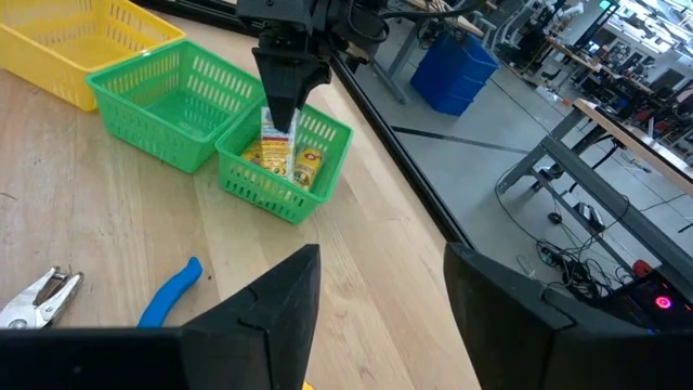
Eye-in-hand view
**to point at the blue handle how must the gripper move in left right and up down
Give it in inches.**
left 5.3 inches and down 3.6 inches

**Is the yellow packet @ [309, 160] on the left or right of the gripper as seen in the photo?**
left

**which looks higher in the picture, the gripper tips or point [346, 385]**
the gripper tips

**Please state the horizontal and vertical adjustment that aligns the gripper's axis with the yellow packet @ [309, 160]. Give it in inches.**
left 2.2 inches and down 1.8 inches

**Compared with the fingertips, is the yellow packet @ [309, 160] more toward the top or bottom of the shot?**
top

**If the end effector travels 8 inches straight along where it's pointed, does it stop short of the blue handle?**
no

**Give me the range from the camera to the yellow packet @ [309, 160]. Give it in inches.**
16.0 inches

